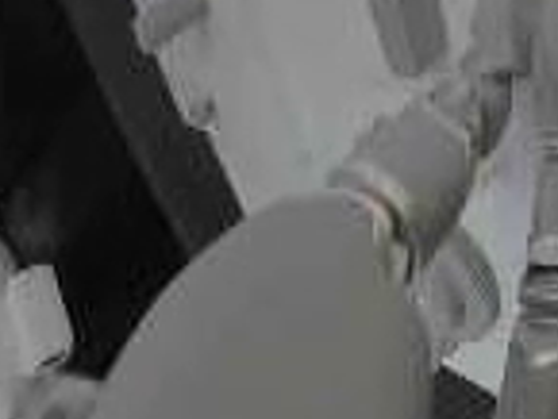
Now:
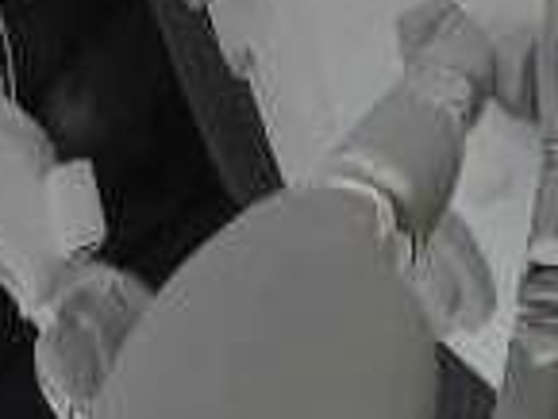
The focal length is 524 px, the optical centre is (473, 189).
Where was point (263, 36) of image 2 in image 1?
[221, 76]
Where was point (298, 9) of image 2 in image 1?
[256, 36]
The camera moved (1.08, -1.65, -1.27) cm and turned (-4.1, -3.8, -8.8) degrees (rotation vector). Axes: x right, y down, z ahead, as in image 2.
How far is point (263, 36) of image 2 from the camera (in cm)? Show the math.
In image 1: (221, 76)
Lens distortion: too large to triangulate
Depth by eye ≈ 27.5 cm
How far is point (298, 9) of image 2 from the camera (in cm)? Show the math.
In image 1: (256, 36)
Lens distortion: too large to triangulate
Depth by eye ≈ 24.2 cm
